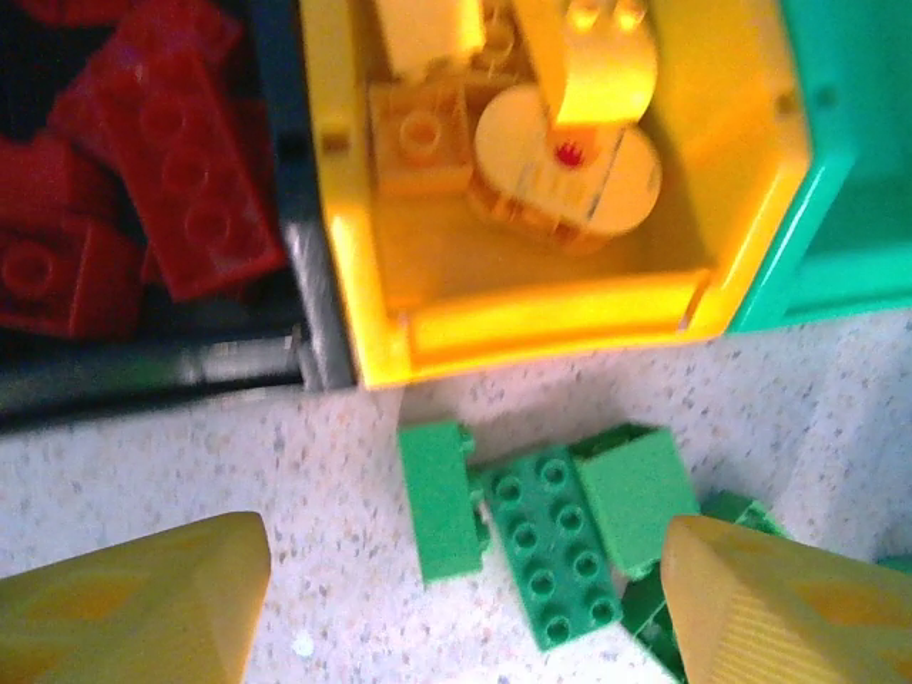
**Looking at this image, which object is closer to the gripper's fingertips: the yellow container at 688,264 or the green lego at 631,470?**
green lego

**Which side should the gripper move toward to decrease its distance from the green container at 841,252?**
right

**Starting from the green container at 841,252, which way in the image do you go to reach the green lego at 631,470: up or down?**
down

